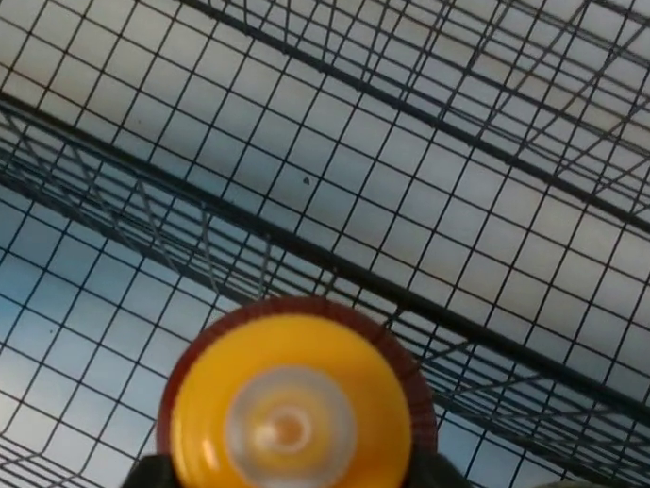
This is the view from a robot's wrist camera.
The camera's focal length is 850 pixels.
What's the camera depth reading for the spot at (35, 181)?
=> 0.300 m.
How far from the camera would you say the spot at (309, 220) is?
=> 0.306 m.
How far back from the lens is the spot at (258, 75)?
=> 0.313 m.
